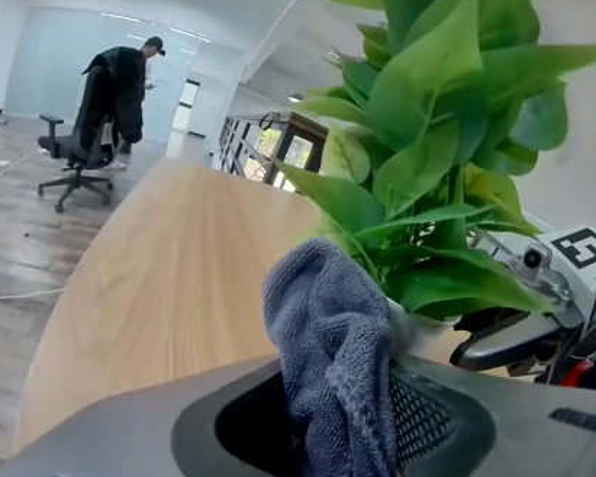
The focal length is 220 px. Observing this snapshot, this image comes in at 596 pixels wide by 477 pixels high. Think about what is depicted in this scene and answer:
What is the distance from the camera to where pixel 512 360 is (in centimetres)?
10.5

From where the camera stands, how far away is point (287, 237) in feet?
1.35

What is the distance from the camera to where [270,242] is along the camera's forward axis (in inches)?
14.22

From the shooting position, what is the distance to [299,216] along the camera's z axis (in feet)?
1.81
